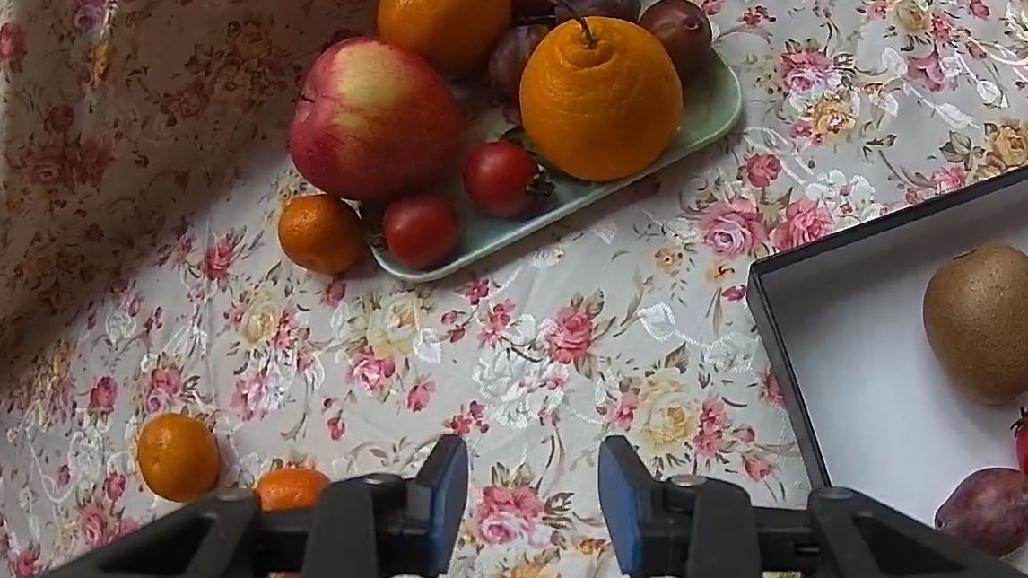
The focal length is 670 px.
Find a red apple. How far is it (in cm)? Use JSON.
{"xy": [373, 121], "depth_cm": 26.0}
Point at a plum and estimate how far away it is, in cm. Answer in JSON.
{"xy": [988, 512], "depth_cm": 18.7}
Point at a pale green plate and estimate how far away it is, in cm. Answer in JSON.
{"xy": [723, 108], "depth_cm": 29.6}
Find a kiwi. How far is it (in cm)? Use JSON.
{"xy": [989, 320], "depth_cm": 19.6}
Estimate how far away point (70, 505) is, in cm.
31.2
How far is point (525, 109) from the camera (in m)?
0.272
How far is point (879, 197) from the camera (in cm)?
26.4
